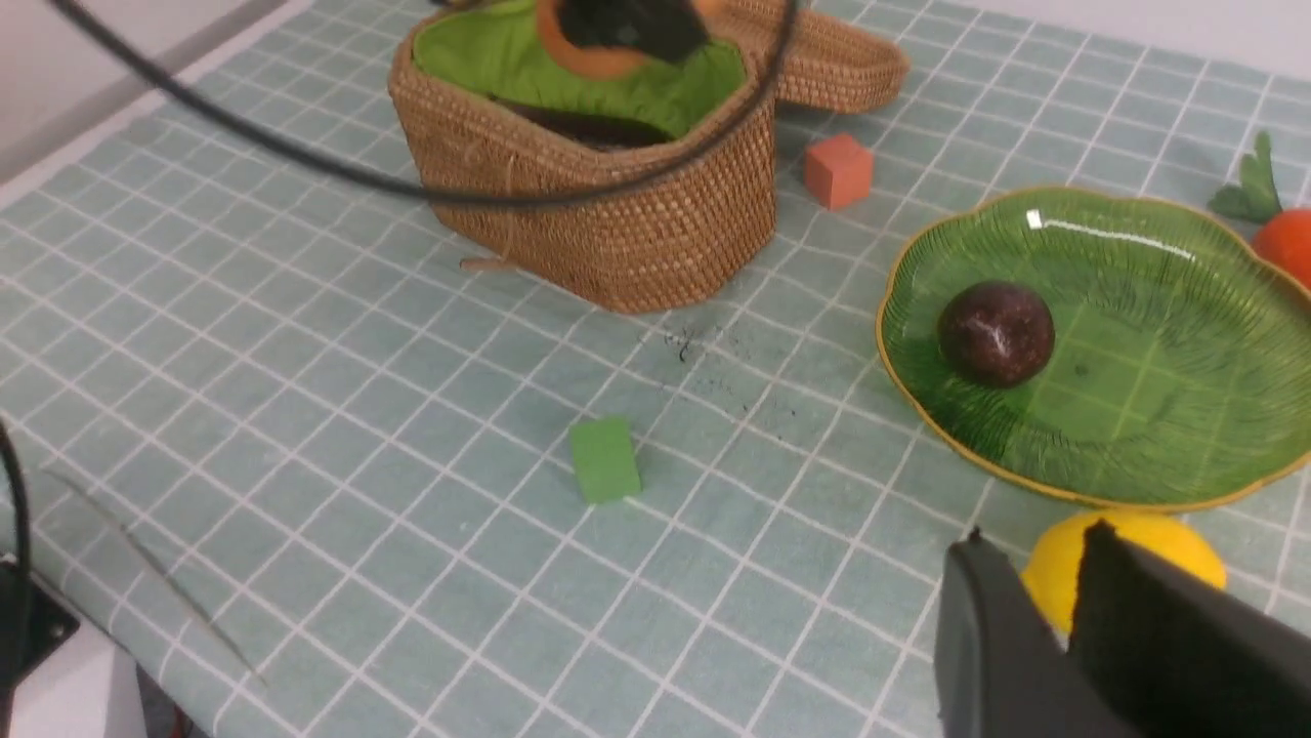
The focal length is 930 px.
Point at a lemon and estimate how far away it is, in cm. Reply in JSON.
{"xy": [1045, 567], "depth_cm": 44.7}
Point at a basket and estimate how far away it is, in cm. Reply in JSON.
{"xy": [643, 249], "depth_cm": 58.7}
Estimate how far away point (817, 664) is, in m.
0.474
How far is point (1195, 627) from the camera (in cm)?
8.8
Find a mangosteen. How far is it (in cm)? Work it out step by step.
Position in the image: (995, 321)
Edges: (996, 281), (996, 387)
Span in pixels = 387 − 281 = 106 px
True span ≈ 6.1 cm
Distance = focal length × true span ÷ span in pixels = 930 × 6.1 ÷ 106 = 53.5 cm
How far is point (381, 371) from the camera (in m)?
0.636
